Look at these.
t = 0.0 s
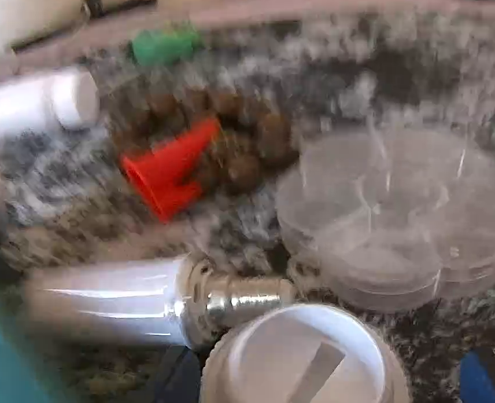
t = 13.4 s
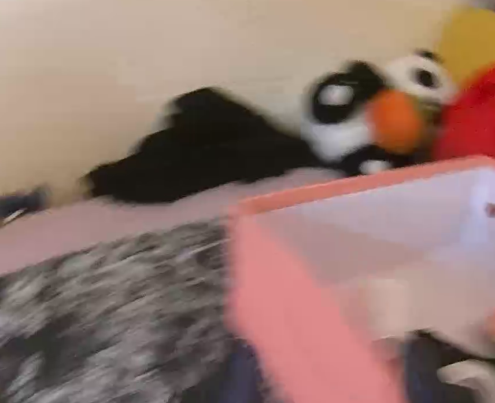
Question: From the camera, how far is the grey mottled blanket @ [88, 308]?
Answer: ~39.4 centimetres

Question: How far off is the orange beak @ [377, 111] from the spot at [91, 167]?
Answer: ~48.1 centimetres

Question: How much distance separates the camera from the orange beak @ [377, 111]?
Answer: ~60.8 centimetres

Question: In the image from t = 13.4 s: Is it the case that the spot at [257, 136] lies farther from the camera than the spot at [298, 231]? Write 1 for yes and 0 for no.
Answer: 1

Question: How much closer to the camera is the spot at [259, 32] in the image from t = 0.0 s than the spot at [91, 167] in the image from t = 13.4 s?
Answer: 32.1 centimetres

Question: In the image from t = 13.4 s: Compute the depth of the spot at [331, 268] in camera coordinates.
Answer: ~40.6 centimetres

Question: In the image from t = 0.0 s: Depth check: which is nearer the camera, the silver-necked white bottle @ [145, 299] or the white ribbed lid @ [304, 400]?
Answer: The white ribbed lid

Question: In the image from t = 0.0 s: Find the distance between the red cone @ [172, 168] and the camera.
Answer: ~17.6 centimetres

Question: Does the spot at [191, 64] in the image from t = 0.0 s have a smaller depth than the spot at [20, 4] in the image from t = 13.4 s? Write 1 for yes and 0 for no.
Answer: 1

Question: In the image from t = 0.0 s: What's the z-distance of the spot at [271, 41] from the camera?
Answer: ~32.4 centimetres

